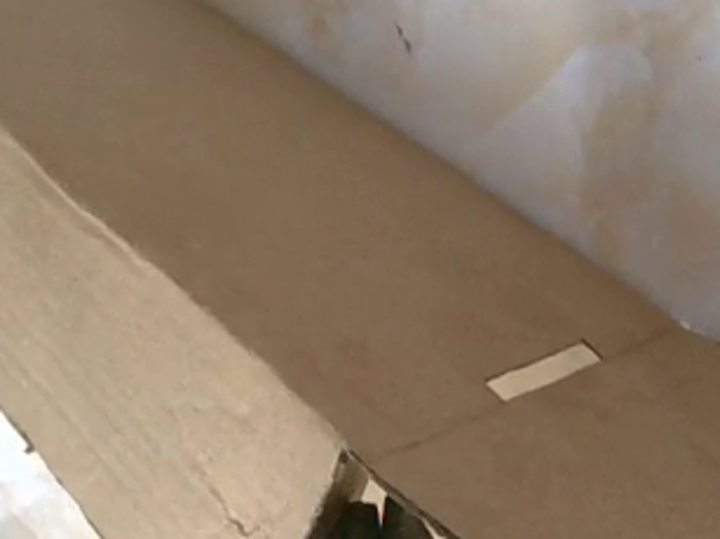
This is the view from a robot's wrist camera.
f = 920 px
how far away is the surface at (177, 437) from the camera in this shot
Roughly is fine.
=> 5 inches
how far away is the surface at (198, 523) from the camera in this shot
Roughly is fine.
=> 5 inches
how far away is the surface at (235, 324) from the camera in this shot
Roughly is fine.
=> 5 inches
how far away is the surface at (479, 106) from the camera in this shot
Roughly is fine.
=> 8 inches
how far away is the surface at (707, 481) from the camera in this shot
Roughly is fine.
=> 5 inches
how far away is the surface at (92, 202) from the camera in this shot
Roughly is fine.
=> 5 inches
